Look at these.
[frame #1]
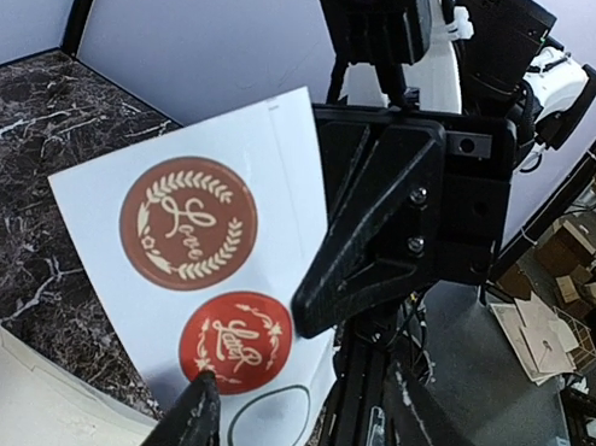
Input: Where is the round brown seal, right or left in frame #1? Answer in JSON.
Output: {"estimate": "left"}
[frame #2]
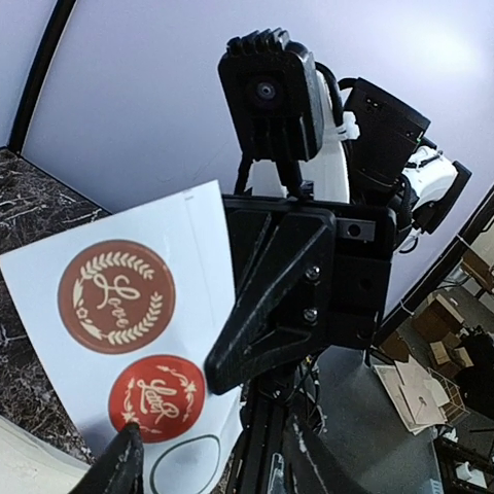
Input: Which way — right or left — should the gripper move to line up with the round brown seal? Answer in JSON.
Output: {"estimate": "left"}
